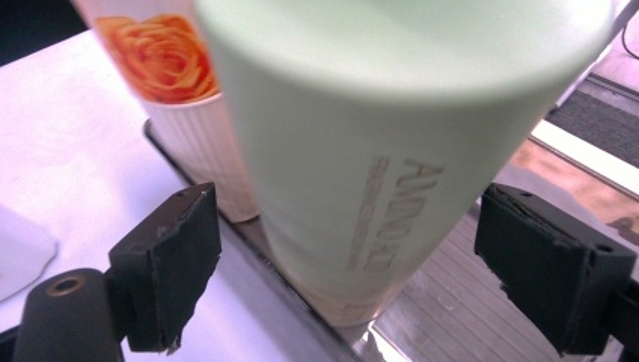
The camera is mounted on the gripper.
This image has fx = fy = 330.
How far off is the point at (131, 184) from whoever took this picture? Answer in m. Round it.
0.25
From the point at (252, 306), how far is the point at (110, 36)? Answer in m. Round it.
0.16
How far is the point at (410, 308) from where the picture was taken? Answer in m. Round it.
0.20
